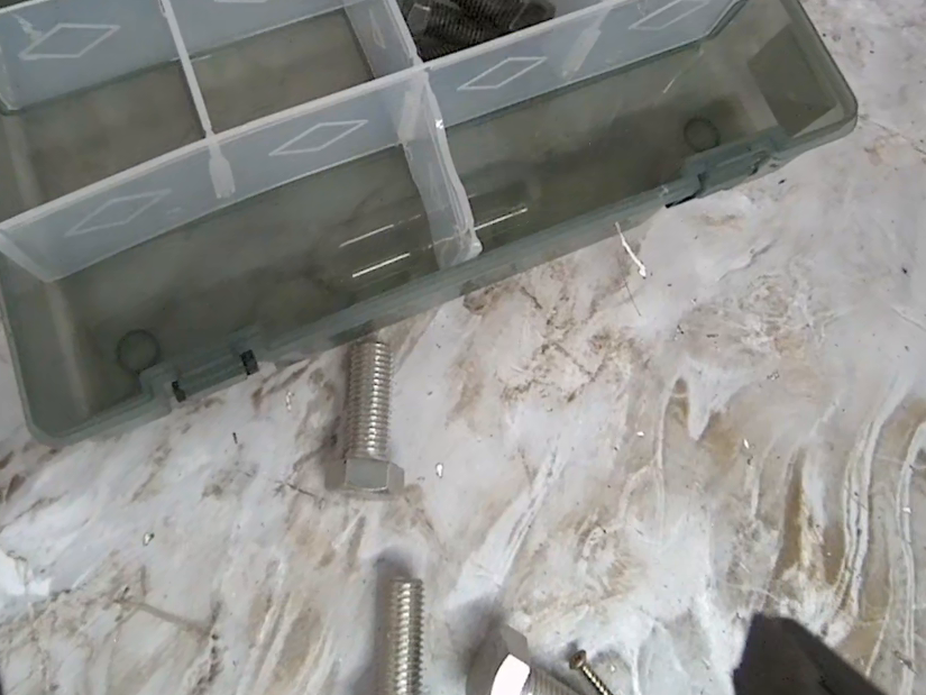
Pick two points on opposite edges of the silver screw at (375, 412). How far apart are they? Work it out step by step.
Real size ≈ 5.0 cm
Edges: (370, 493), (380, 339)
Apparent size = √((380 - 370)² + (493 - 339)²) = 154 px
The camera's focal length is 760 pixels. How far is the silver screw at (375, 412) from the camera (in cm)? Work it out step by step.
Depth = focal length · real size / apparent size = 760 · 5.0 / 154 = 24.7 cm
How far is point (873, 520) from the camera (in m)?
0.279
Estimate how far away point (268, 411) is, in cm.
27.6
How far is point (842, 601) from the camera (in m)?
0.270
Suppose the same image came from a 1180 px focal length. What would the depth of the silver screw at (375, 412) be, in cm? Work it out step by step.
Depth = focal length · real size / apparent size = 1180 · 5.0 / 154 = 38.3 cm
